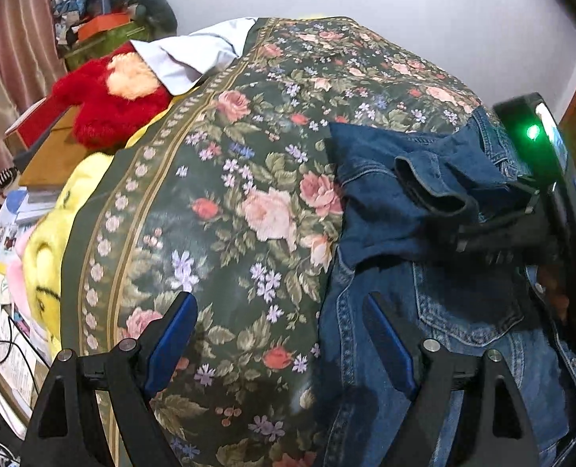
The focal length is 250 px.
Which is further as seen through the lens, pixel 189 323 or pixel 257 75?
pixel 257 75

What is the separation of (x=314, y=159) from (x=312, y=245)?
0.396 feet

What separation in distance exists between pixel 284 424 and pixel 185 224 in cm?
17.1

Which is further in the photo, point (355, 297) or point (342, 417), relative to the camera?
point (355, 297)

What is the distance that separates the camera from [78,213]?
13.7cm

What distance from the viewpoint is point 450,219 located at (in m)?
0.175

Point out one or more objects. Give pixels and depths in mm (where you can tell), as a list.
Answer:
- white wall (438, 22)
- yellow plush (52, 245)
- red plush toy (108, 94): 266 mm
- blue denim jacket (418, 261): 192 mm
- white pillow (195, 54): 377 mm
- jacket sleeve (434, 185): 208 mm

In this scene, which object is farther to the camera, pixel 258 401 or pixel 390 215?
pixel 390 215

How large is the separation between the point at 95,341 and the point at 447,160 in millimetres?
376

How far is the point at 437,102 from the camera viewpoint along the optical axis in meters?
0.302

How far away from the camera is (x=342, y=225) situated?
0.245m

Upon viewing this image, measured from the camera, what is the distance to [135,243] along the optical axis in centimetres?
14.7

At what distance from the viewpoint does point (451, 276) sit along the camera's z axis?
0.178m

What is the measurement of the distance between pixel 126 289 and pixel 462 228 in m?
0.249

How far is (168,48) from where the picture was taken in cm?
35.3

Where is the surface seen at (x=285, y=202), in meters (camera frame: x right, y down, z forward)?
(-0.002, -0.029, 0.225)

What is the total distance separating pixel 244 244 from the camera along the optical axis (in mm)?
185

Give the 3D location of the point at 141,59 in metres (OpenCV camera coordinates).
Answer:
(-0.267, -0.322, 0.303)
